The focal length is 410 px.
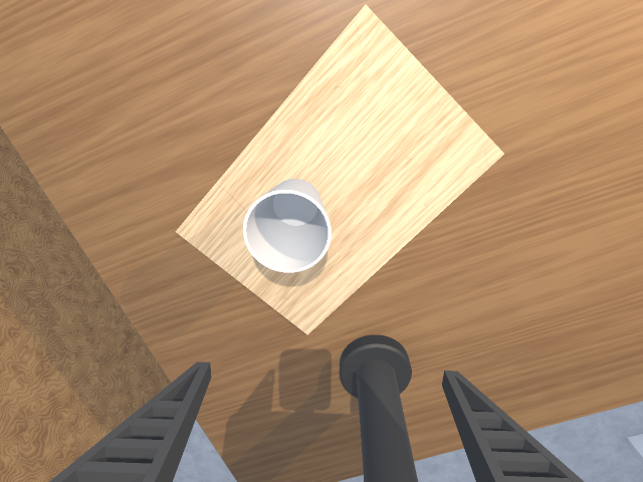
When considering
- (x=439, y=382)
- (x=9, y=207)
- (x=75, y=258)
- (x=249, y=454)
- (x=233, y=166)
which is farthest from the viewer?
(x=75, y=258)

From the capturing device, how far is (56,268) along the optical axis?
76.3 cm

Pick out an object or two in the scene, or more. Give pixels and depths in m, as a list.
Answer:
- cup (287,227): 0.452 m

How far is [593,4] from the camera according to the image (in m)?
0.38

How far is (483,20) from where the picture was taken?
38.5 cm

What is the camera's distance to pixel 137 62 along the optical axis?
1.336 feet

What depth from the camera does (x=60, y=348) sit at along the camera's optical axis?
711 millimetres

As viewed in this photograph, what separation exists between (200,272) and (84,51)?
0.838 feet

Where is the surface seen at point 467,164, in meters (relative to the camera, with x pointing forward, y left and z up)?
(0.433, -0.154, 0.081)

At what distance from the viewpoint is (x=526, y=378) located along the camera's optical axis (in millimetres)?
535

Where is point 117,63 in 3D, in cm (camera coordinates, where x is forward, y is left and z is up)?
(40.8, 20.2, 17.6)

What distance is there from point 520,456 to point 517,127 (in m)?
0.40

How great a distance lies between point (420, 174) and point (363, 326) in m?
0.20

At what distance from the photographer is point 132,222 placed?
0.47 m

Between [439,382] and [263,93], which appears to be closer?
[263,93]

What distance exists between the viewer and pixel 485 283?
48.6 cm

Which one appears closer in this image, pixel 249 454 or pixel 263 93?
pixel 263 93

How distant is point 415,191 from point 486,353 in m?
0.24
